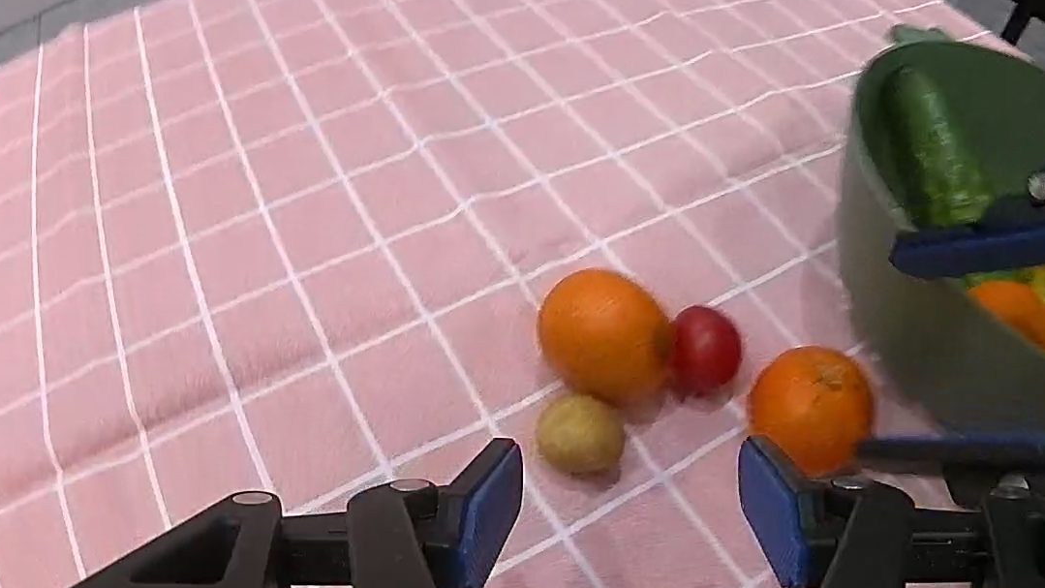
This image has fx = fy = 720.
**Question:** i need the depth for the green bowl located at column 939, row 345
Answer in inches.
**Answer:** ~8.6 inches.

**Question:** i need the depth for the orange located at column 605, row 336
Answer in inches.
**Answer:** ~8.7 inches.

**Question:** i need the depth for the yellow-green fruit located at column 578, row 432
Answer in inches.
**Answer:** ~8.6 inches.

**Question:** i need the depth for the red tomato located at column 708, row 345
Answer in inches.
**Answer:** ~9.6 inches.

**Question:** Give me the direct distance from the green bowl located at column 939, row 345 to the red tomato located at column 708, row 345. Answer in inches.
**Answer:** ~3.1 inches.

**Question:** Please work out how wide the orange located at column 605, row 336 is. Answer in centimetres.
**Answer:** ~4.4 centimetres.

